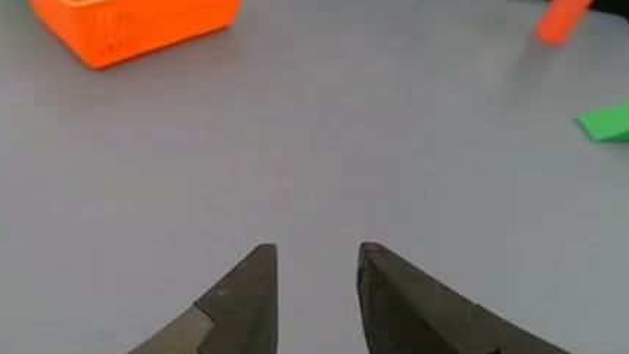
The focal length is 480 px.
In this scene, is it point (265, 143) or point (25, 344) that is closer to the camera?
point (25, 344)

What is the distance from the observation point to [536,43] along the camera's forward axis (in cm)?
47.5

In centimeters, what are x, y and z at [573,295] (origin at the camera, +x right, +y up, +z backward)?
(14.0, -6.5, -26.9)

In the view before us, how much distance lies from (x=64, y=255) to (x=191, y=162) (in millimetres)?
89

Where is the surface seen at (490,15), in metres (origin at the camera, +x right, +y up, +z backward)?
(0.177, 0.163, -0.502)

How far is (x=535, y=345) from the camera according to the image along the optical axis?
0.210 feet

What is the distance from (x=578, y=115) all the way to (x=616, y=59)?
0.452 feet

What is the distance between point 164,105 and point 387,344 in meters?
0.26

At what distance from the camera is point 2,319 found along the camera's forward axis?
0.19 metres

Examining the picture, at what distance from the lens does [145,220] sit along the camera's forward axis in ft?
0.80

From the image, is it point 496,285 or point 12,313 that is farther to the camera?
point 496,285

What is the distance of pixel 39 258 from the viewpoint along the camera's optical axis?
0.713 ft

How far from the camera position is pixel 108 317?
205mm

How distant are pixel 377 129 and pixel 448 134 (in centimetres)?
5.2

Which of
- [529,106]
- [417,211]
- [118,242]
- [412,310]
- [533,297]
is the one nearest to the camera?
[412,310]

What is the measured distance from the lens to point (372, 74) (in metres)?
0.38

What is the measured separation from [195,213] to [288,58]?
17.1cm

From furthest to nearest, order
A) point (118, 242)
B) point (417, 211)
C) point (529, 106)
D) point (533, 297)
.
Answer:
1. point (529, 106)
2. point (417, 211)
3. point (533, 297)
4. point (118, 242)

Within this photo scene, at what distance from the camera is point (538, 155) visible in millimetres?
351

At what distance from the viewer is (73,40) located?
30.9 cm

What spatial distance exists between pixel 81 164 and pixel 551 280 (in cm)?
27.1

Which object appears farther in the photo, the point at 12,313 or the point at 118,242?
the point at 118,242

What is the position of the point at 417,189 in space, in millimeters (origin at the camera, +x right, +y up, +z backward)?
(63, -8, -303)
